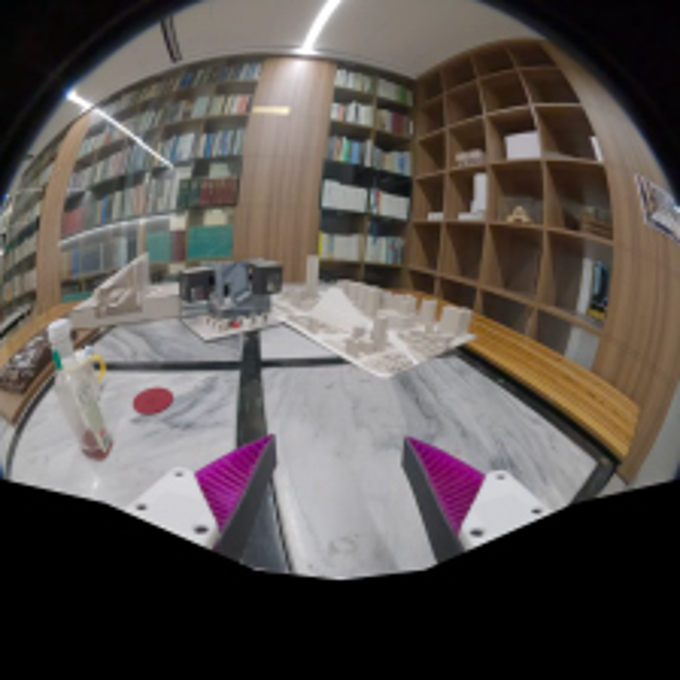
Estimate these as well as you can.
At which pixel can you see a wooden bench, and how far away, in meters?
[547, 371], 0.85 m
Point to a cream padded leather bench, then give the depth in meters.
I can't tell, because I don't see any cream padded leather bench.
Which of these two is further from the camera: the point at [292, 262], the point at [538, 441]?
That would be the point at [292, 262].
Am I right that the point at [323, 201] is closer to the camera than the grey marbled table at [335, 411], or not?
no
